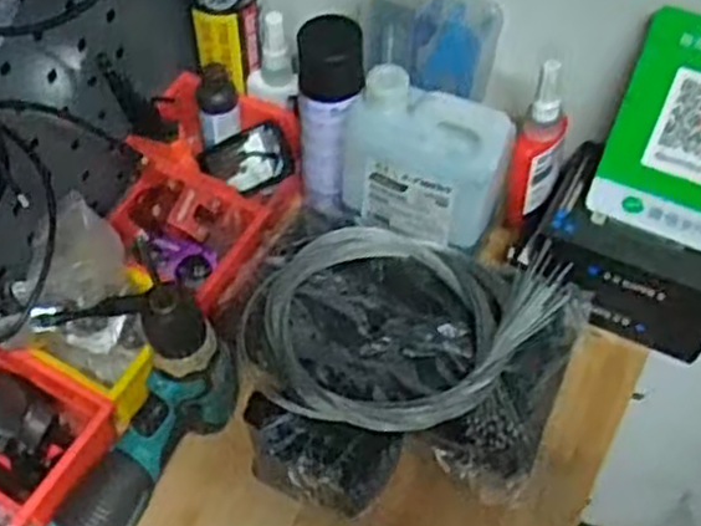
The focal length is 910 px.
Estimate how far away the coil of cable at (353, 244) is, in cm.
69.5
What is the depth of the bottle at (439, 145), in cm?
69.1
